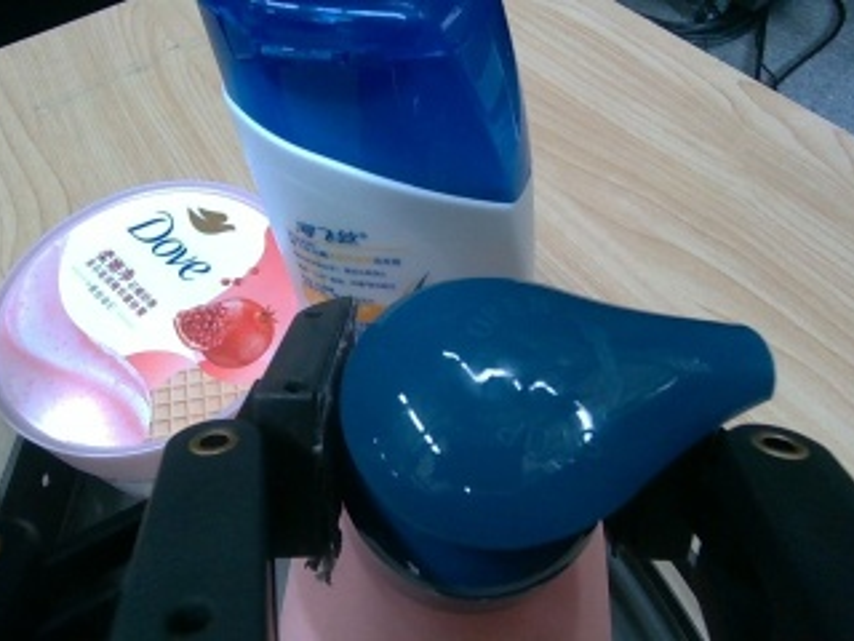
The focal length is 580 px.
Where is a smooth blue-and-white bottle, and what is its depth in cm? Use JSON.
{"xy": [398, 148], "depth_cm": 9.2}
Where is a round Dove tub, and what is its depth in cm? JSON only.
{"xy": [140, 313], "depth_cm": 16.7}
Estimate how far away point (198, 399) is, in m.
0.152
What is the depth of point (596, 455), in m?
0.064
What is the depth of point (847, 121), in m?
1.223
